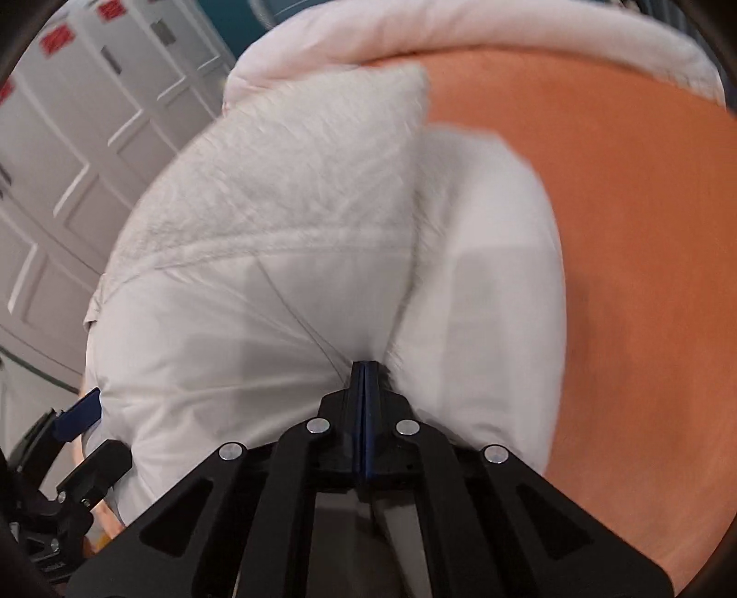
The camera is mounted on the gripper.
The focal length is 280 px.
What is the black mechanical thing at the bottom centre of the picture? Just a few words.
A robot-style gripper
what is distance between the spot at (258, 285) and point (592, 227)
7.4 inches
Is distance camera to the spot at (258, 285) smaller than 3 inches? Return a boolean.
False
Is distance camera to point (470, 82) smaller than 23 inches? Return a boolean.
True
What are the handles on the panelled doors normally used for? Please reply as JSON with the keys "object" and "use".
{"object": "door handles", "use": "pulling the doors open and closed"}
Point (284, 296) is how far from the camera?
4.5 inches
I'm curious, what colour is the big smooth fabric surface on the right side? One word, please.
Orange
